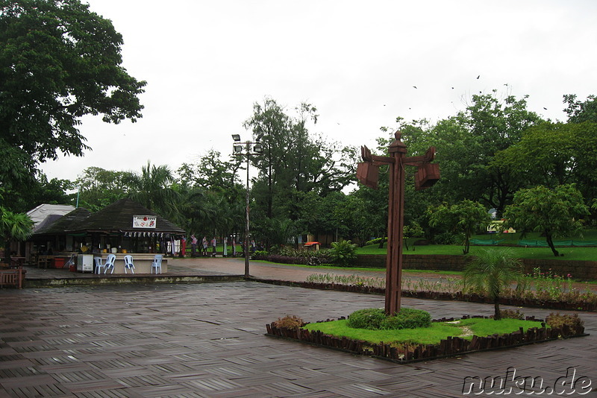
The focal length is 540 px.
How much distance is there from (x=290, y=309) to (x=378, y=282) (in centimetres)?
770

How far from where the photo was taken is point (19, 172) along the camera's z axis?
61.6 feet

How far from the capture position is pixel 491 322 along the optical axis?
348 inches

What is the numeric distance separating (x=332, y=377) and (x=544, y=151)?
1117 inches

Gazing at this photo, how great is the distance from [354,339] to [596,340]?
3.75 metres

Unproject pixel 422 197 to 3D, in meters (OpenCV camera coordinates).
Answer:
(8.30, -0.08, 35.97)

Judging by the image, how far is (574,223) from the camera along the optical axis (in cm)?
2370

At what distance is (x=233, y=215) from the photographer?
43.5 meters

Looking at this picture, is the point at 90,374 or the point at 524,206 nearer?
the point at 90,374

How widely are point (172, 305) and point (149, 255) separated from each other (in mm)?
12186

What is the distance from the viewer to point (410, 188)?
35375 mm

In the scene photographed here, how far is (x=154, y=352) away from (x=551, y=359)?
5089mm

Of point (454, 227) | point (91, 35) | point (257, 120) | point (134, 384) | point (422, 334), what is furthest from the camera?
point (257, 120)

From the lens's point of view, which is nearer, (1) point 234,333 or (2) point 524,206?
(1) point 234,333

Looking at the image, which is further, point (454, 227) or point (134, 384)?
point (454, 227)

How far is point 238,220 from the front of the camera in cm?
4400

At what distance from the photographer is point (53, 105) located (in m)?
21.8

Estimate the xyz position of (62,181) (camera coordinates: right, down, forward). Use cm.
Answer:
(-2383, -177, 5400)

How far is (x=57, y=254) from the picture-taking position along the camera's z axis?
94.9 feet

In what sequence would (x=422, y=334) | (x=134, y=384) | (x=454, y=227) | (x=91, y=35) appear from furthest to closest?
(x=454, y=227), (x=91, y=35), (x=422, y=334), (x=134, y=384)

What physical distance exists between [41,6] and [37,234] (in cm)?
1418

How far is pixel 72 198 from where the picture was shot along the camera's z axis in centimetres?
5659

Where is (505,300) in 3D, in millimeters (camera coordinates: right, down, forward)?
(5159, 2538, 13336)
